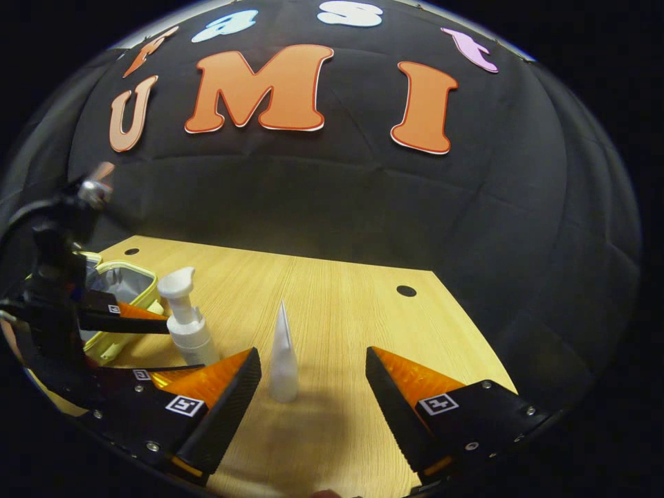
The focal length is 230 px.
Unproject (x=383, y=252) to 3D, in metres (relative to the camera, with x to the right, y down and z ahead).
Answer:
(0.140, 0.011, 0.587)

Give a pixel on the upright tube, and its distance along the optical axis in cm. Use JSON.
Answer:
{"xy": [282, 360], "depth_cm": 17.6}

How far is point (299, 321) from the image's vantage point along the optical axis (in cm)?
36.3

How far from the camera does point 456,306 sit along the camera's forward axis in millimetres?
455

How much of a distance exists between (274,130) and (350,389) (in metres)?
0.562

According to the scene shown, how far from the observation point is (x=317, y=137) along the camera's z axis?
16.82 inches

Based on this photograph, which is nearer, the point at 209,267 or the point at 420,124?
the point at 420,124

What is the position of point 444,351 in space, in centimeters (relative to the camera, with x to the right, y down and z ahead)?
(20.6, 20.1, 31.9)

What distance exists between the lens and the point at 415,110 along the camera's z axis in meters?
0.389

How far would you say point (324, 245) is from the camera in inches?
22.78

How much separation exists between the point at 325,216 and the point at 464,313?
0.430 meters

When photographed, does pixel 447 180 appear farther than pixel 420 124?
Yes

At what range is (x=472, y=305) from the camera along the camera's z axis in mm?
673

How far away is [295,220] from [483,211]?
1.703 ft

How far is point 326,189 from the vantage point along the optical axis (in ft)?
1.627

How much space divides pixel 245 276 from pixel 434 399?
0.474m

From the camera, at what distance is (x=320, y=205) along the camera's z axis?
1.701 feet

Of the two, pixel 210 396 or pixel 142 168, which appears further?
pixel 142 168
